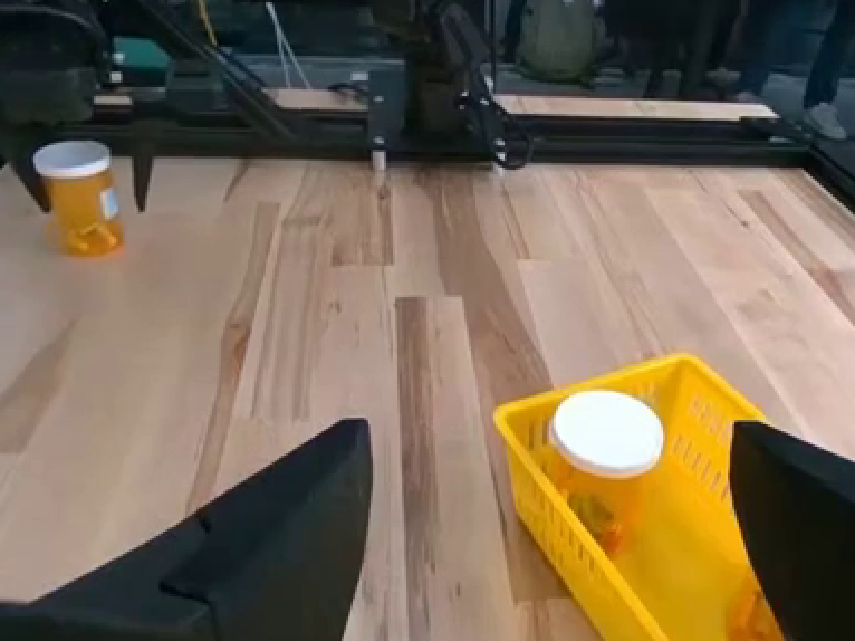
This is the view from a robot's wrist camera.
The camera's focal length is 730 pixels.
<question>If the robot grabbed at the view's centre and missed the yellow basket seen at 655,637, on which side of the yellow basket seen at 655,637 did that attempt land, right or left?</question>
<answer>left</answer>
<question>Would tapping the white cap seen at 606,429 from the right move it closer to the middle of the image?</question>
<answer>yes</answer>
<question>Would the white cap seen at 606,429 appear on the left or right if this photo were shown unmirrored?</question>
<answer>right</answer>
